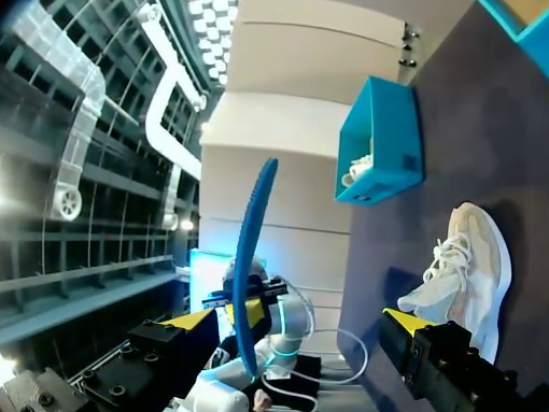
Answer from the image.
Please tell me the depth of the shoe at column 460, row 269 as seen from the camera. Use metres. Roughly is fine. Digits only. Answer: 0.2
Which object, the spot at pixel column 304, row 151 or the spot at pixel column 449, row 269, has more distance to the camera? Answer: spot at pixel column 304, row 151
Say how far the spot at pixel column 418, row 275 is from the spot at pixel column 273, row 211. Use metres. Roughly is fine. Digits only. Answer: 1.7
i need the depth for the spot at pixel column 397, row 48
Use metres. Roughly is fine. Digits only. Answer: 1.7
